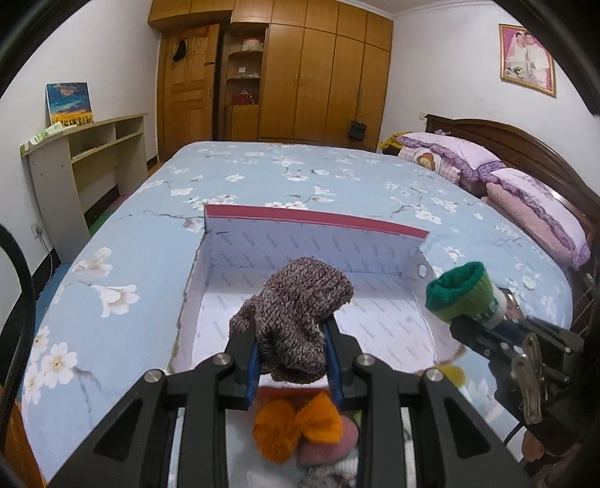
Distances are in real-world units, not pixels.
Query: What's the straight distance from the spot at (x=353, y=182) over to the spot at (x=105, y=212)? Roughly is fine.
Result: Looks like 1981 millimetres.
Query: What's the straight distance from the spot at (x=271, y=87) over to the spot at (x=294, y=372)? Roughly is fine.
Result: Looks like 2872 millimetres.
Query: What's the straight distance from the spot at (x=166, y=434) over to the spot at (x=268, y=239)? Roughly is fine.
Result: Looks like 229 millimetres.
